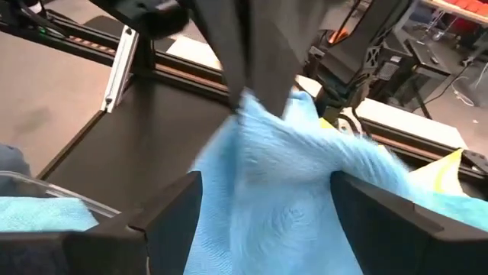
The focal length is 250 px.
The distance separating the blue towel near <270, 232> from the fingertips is 2.7 centimetres.
